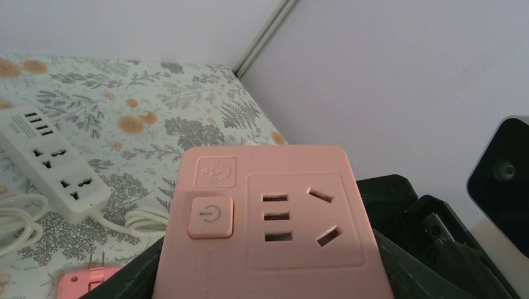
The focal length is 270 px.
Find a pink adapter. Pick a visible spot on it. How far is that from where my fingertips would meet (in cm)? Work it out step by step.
Where the fingertips would meet: pixel (270, 246), depth: about 9.5 cm
Pink adapter: pixel (271, 238), depth: about 7.9 cm
Ahead = object depth - fingertip depth = 7.9 - 9.5 = -1.6 cm
Right of the fingertips: about 0.0 cm
Down from the fingertips: about -0.8 cm
Total distance = sqrt(ahead^2 + right^2 + down^2) = sqrt((-1.6)^2 + 0.0^2 + (-0.8)^2) = 1.8 cm
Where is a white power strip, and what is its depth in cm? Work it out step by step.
Position in the image: (47, 159)
Opposite edges: (3, 110), (94, 211)
Size in the image = sqrt((94 - 3)^2 + (211 - 110)^2) = 136 px
Real size: about 16.2 cm
Depth = focal length * real size / size in the image = 270 * 16.2 / 136 = 32.2 cm
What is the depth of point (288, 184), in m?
0.088
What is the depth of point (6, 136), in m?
0.305
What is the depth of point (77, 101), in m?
0.421
